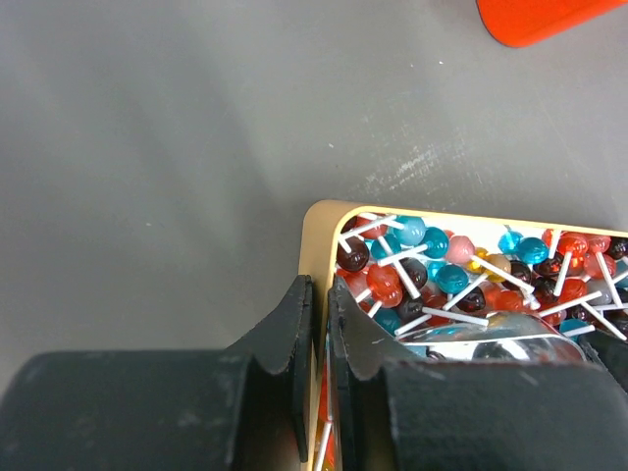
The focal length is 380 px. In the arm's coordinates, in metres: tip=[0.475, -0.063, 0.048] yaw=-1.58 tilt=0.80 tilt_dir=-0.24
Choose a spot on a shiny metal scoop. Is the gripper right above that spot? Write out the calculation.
Shiny metal scoop: pixel (513, 338)
Where the gripper would land: (308, 272)
Offset right in the image ~ 0.074 m
Offset up in the image ~ -0.021 m
Image right, in the arm's axes = (cos(yaw), sin(yaw)) = (cos(-1.58), sin(-1.58)) = (-0.009, -1.000)
Image up, in the arm's axes = (-sin(yaw), cos(yaw)) = (1.000, -0.009)
Move = offset right * image right + offset up * image up = 0.074 * (-0.009, -1.000) + (-0.021) * (1.000, -0.009) = (-0.022, -0.074) m
Target = tip + move = (0.475, -0.063) + (-0.022, -0.074) = (0.453, -0.137) m
Distance to move = sqrt((-0.022)**2 + (-0.074)**2) = 0.077 m
Lined up (within 0.02 m)? 0.077 >= 0.02, so no
